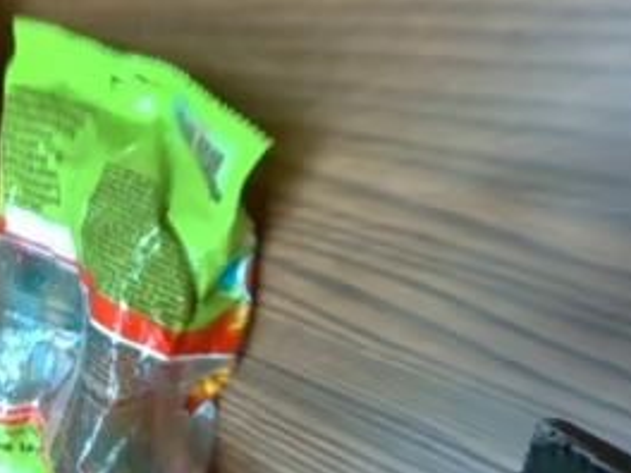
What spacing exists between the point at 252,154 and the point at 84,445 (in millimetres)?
116

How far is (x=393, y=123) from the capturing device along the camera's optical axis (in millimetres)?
227

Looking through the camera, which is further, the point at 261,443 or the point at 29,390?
the point at 29,390

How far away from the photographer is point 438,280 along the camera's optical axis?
0.229 metres

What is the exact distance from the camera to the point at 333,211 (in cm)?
24.0

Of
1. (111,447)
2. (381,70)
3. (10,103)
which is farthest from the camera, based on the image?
(10,103)

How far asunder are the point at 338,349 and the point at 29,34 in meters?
0.156

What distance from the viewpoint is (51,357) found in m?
0.283

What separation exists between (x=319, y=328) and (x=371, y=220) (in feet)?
0.128

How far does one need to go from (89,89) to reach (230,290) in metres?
0.086

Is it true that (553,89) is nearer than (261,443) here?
Yes

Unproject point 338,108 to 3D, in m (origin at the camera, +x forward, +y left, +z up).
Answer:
(0.234, -0.006, 0.038)

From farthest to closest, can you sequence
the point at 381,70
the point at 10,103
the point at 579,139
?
the point at 10,103
the point at 381,70
the point at 579,139

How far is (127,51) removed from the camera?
0.269 m

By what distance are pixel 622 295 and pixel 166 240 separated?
0.395 ft

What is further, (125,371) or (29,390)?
(29,390)

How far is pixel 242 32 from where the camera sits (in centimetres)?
24.6

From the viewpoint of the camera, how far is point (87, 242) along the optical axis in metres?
0.247

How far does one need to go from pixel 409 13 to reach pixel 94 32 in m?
0.121

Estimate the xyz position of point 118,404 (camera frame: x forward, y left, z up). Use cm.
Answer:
(24.5, 6.3, -5.4)

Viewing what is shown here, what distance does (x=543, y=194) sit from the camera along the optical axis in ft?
0.694

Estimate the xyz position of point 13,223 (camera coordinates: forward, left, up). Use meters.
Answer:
(0.285, 0.116, 0.004)

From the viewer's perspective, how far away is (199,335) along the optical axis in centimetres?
24.5
